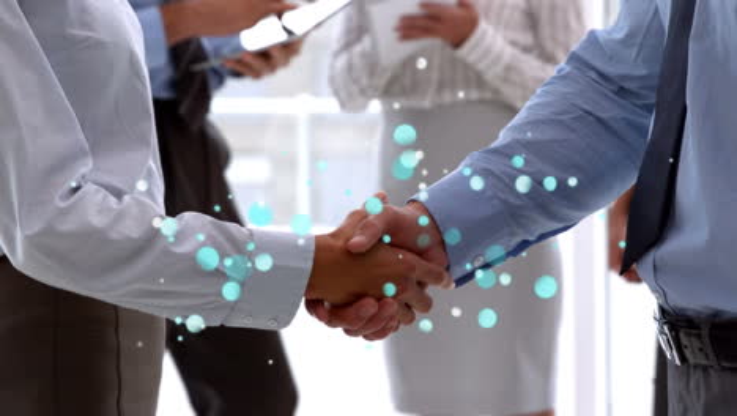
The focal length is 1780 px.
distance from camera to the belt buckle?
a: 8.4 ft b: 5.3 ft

b

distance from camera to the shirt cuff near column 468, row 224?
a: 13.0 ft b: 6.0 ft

b

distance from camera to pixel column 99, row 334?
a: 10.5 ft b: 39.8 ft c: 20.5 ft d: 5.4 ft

d

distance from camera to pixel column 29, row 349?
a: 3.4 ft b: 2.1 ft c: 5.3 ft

c

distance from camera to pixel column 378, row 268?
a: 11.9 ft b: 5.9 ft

b

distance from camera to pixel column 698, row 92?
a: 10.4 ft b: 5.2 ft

b

